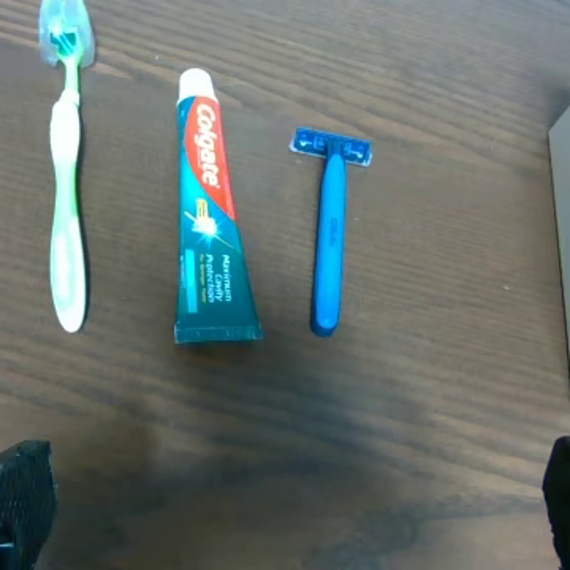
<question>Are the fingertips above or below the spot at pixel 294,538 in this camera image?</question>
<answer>above</answer>
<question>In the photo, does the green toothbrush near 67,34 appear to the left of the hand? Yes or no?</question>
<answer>yes</answer>
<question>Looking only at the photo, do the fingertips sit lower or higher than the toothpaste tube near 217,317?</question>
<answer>lower</answer>
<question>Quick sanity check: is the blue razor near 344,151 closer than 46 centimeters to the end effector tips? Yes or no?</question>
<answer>yes</answer>
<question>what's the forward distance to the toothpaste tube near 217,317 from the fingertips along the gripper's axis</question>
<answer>10.7 centimeters</answer>
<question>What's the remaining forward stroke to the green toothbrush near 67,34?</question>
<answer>21.8 centimeters</answer>
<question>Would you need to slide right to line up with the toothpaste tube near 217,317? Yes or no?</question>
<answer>no</answer>
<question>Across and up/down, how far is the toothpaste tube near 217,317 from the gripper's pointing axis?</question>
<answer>left by 2.8 centimeters, then down by 2.8 centimeters</answer>
